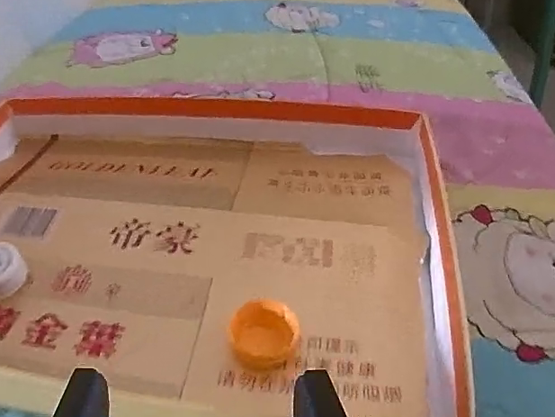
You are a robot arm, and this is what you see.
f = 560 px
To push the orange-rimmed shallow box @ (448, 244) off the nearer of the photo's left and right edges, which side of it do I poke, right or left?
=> left
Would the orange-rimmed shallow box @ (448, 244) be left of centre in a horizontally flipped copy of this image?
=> yes
